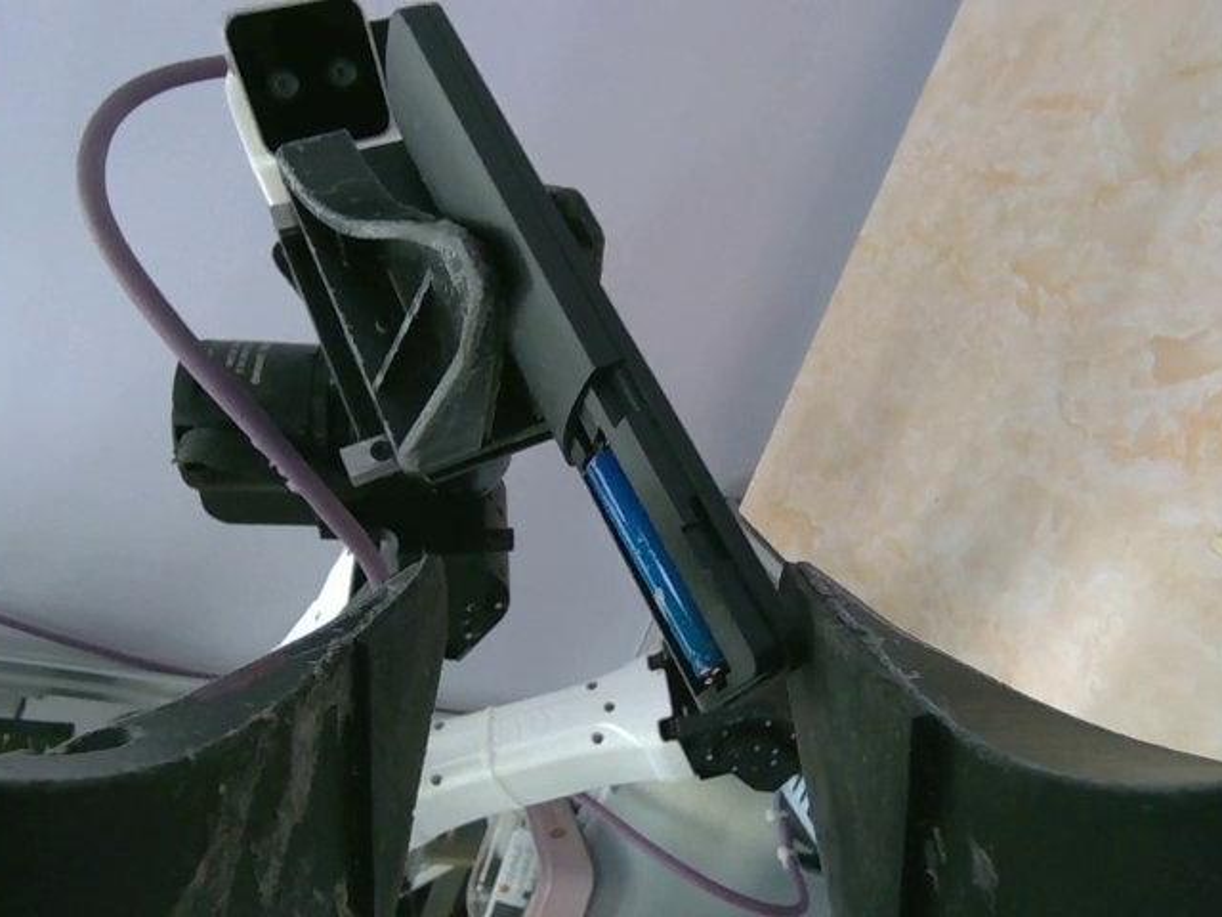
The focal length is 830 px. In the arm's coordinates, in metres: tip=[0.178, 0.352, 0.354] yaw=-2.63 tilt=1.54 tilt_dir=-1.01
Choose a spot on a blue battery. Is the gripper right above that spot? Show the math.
Blue battery: pixel (602, 472)
Where the gripper would land: (627, 581)
Offset right in the picture ≈ 0.010 m, after correcting for the viewing angle (in raw pixels, the point is left of the landing spot)
Offset up in the picture ≈ 0.015 m
Picture right, in the arm's axes = (cos(yaw), sin(yaw)) = (cos(-2.63), sin(-2.63)) = (-0.872, -0.490)
Picture up, in the arm's axes = (-sin(yaw), cos(yaw)) = (0.490, -0.872)
Move = offset right × picture right + offset up × picture up = 0.010 × (-0.872, -0.490) + 0.015 × (0.490, -0.872) = (-0.001, -0.018) m
New position = tip + move = (0.178, 0.352) + (-0.001, -0.018) = (0.177, 0.334) m
Length of the move = √((-0.001)² + (-0.018)²) = 0.018 m
Lined up (within 0.02 m)? 0.018 < 0.02, so yes
